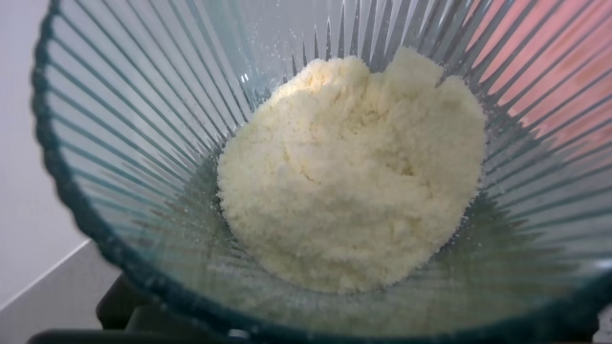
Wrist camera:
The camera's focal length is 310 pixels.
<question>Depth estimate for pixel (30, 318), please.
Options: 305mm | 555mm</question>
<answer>555mm</answer>
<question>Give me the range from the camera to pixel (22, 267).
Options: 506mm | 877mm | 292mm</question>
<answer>506mm</answer>
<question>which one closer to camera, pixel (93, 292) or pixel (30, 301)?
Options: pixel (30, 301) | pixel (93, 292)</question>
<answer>pixel (93, 292)</answer>
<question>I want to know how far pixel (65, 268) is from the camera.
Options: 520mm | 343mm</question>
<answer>520mm</answer>
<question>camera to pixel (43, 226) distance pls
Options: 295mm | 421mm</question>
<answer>421mm</answer>
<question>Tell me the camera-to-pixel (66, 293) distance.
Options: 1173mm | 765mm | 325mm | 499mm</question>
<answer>499mm</answer>
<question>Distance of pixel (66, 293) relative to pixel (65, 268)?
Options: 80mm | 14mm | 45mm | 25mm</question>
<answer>45mm</answer>
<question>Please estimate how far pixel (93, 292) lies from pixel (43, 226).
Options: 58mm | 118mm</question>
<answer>118mm</answer>
